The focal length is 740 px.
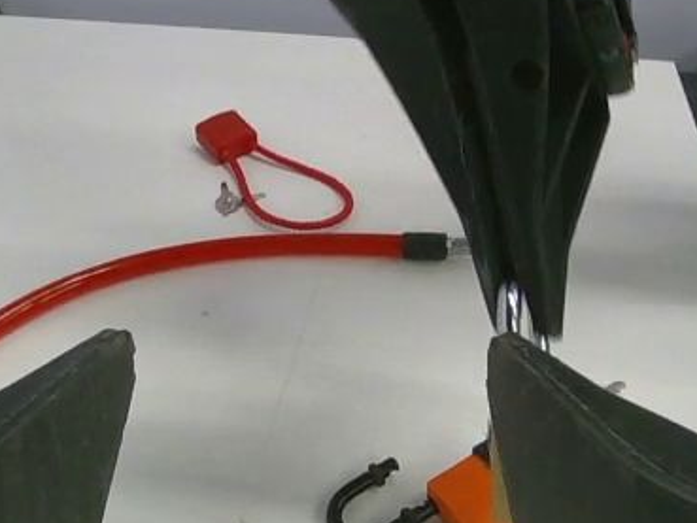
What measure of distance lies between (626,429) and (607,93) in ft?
0.53

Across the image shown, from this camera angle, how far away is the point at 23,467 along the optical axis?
0.305ft

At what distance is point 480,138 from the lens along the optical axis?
0.20 metres

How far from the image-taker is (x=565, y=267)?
0.22 meters

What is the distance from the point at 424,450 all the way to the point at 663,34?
513 millimetres

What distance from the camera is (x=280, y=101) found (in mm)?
574

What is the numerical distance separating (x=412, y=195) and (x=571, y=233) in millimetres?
253

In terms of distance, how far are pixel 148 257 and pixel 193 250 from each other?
26mm

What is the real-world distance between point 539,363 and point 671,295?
12.59 inches

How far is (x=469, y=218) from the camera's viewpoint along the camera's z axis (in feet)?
0.68

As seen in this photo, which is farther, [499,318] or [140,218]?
[140,218]

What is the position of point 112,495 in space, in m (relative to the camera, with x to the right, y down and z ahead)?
(-0.102, 0.101, 0.312)

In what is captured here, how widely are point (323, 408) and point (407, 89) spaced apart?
19.2 centimetres

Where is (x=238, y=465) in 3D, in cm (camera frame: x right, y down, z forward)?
(-4.9, 9.0, 32.4)

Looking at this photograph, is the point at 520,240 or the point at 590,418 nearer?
the point at 590,418

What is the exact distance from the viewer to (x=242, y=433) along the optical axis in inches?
13.27

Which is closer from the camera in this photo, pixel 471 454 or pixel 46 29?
pixel 471 454

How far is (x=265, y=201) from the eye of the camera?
474 millimetres

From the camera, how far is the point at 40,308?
1.287ft

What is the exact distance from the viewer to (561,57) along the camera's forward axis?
0.20 m

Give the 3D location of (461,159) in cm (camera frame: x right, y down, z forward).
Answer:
(3.1, -2.8, 20.1)

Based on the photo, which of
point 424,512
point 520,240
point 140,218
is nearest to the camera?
point 520,240

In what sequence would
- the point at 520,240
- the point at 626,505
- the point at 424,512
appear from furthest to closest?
the point at 424,512, the point at 520,240, the point at 626,505
